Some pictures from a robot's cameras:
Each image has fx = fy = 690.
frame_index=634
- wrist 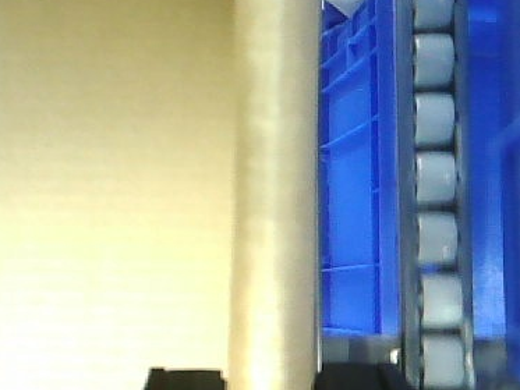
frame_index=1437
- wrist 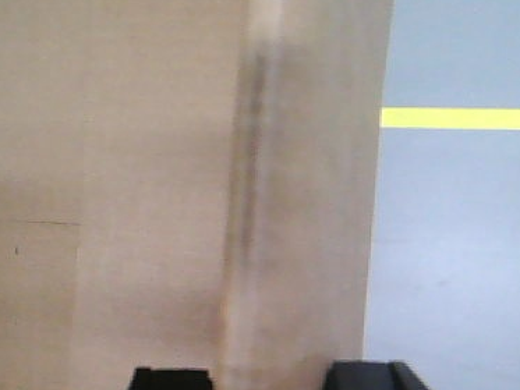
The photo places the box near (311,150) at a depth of 96 millimetres.
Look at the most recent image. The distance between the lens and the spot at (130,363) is 331 millimetres.
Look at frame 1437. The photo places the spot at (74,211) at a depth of 349 millimetres.
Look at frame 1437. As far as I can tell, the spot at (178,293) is 330 millimetres from the camera.
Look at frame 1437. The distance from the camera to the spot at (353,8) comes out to 125 millimetres.
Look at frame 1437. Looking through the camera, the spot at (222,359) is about 78 millimetres away.
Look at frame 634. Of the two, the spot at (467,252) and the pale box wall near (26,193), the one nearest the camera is the pale box wall near (26,193).
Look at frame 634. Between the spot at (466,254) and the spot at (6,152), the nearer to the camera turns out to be the spot at (6,152).
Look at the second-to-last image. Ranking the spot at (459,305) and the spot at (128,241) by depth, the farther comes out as the spot at (459,305).
